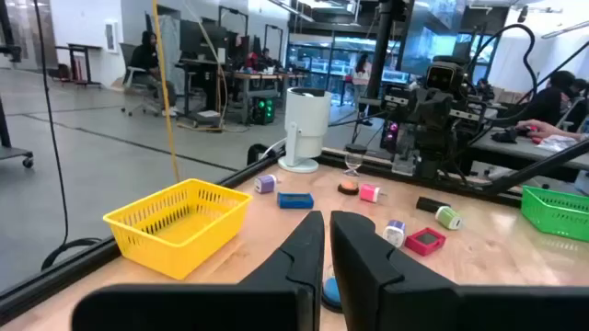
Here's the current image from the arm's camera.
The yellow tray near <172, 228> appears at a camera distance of 42 centimetres.
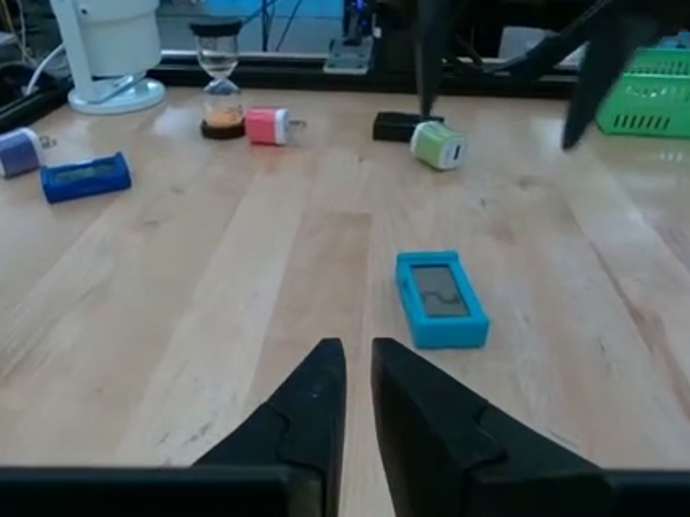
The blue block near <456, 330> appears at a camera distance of 25 centimetres.
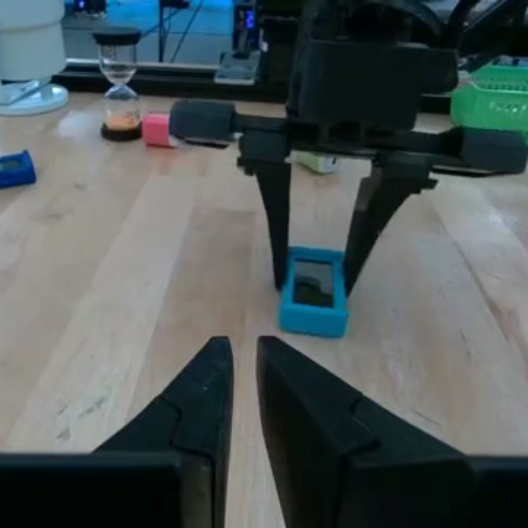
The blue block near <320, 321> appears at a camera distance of 25 centimetres.
